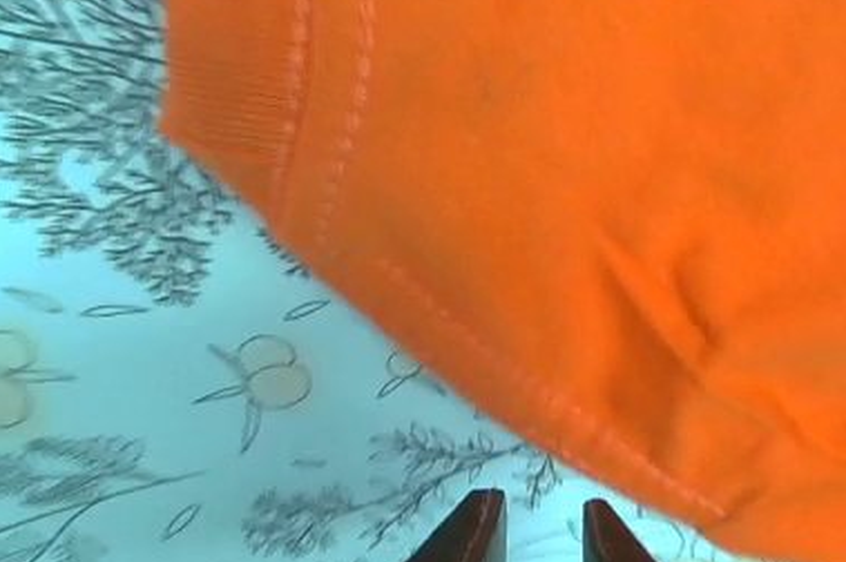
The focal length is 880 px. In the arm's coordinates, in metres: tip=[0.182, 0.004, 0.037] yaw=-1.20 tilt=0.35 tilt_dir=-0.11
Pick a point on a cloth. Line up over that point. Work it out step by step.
Cloth: pixel (827, 197)
Spot straight below the gripper: (521, 447)
Gap right in the image ~ 0.052 m
Gap up in the image ~ 0.046 m
Image right, in the arm's axes = (cos(yaw), sin(yaw)) = (cos(-1.20), sin(-1.20)) = (0.362, -0.932)
Image up, in the arm's axes = (-sin(yaw), cos(yaw)) = (0.932, 0.362)
Move = gap right * image right + gap up * image up = 0.052 * (0.362, -0.932) + 0.046 * (0.932, 0.362) = (0.062, -0.032) m
Goal = tip + move = (0.182, 0.004) + (0.062, -0.032) = (0.244, -0.028) m
Distance to move = sqrt(0.062**2 + (-0.032)**2) = 0.070 m
Already lined up (within 0.02 m)? 0.070 >= 0.02, so no
